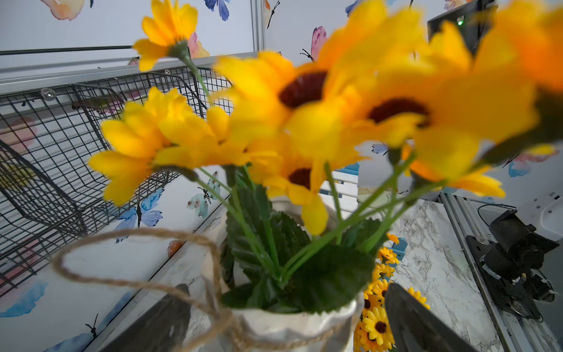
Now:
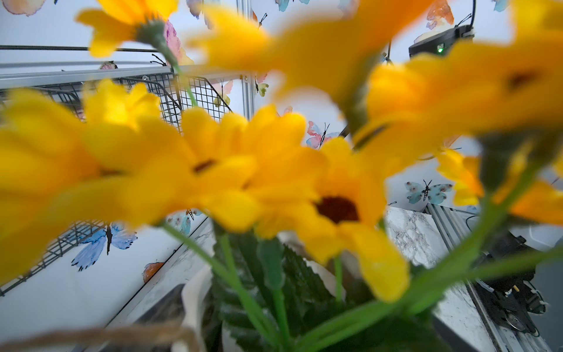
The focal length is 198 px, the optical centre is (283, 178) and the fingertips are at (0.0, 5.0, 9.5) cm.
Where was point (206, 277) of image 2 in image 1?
[222, 228]
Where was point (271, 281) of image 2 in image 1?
[262, 215]
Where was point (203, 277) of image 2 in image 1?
[220, 229]
